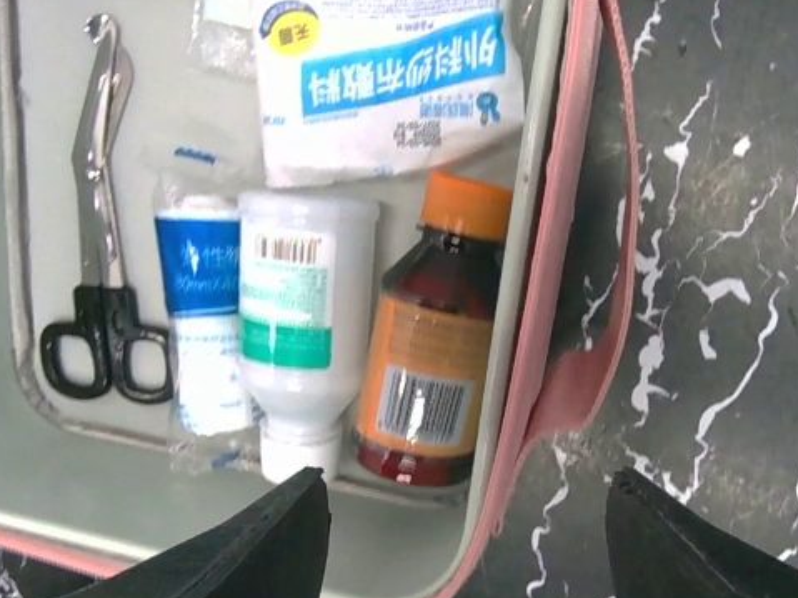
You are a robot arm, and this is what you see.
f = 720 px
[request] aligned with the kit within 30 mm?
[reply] Nope.
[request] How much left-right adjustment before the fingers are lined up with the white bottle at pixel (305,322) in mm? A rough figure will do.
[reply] Left: 45 mm.
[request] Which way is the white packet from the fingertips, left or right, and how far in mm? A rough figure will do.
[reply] Left: 17 mm.
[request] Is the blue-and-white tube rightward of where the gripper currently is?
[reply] Nope.
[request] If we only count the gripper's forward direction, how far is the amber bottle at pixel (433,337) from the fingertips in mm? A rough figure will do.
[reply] 73 mm.
